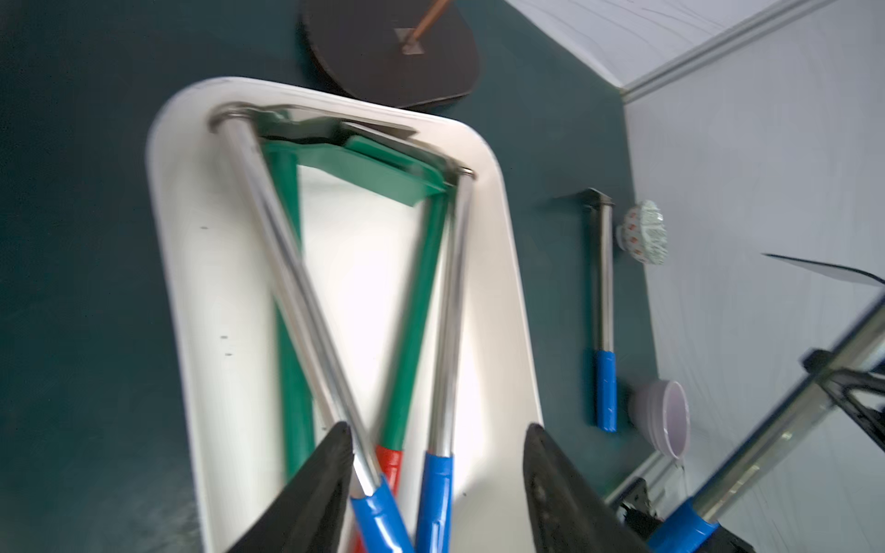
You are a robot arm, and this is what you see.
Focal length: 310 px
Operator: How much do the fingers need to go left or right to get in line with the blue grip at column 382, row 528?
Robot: Left 0.035 meters
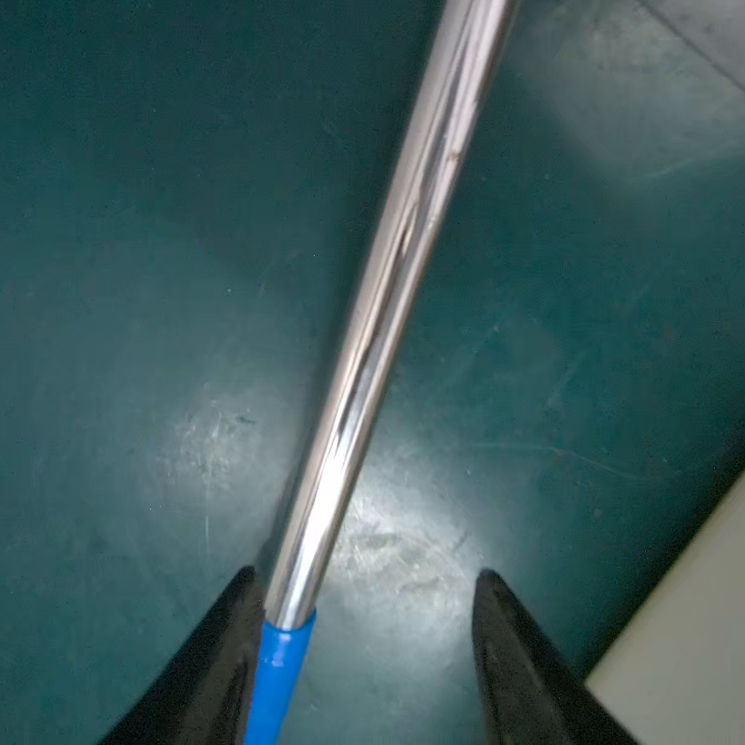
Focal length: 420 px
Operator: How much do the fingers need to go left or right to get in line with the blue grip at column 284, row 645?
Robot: Left 0.031 meters
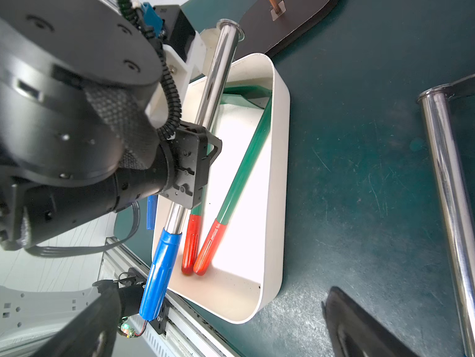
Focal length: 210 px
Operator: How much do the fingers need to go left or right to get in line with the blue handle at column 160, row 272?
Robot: Left 0.069 meters
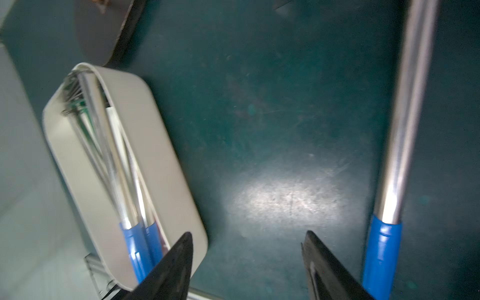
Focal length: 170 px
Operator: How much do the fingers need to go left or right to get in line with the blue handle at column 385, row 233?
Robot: Right 0.144 meters
